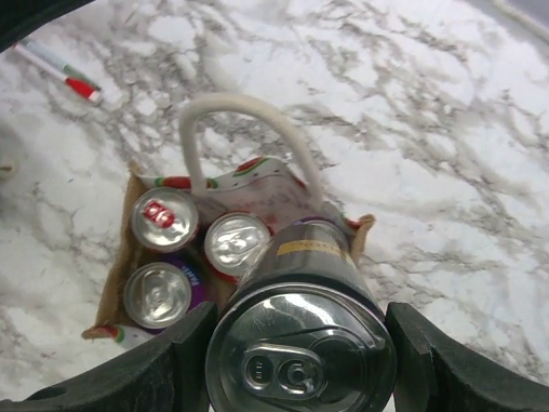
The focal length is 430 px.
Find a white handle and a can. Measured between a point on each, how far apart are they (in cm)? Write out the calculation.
White handle: pixel (217, 103), depth ~ 22.4 cm
Can: pixel (302, 362), depth ~ 11.7 cm
Gap across the image ~ 12.1 cm
Depth gap = 22.4 - 11.7 = 10.7 cm
Total distance = sqrt(gap across the image**2 + depth gap**2) = sqrt(12.1**2 + 10.7**2) = 16.2 cm
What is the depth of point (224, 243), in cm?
35.5
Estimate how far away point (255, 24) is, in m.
0.510
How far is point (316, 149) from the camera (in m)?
0.498
